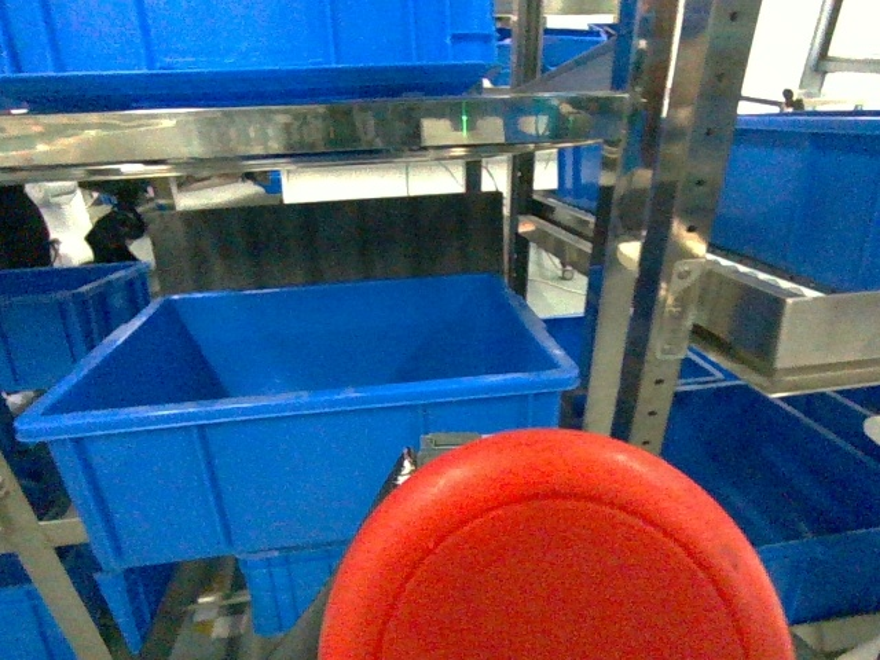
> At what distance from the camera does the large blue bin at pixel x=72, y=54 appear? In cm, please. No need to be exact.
40 centimeters or so.
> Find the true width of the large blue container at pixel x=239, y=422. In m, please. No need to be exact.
roughly 0.44 meters
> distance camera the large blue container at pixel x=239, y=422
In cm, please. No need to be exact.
I'd say 47 centimeters.
